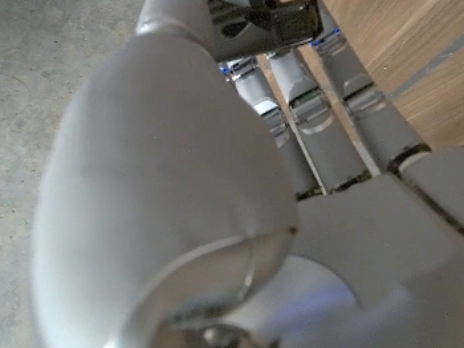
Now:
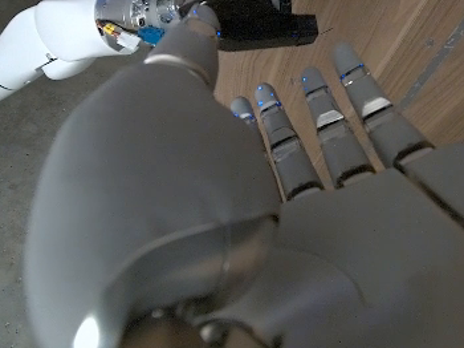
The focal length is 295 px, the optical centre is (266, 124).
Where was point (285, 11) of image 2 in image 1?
moved
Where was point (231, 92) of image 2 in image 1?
hidden
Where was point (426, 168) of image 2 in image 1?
on the gripper
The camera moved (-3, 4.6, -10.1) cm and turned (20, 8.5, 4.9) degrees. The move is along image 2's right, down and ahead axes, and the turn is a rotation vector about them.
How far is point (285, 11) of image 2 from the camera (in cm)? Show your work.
In image 1: it moved, so can't triangulate
Depth ≈ 21.2 cm
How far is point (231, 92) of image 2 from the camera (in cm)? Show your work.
In image 1: hidden, so can't triangulate
Depth ≈ 60.4 cm
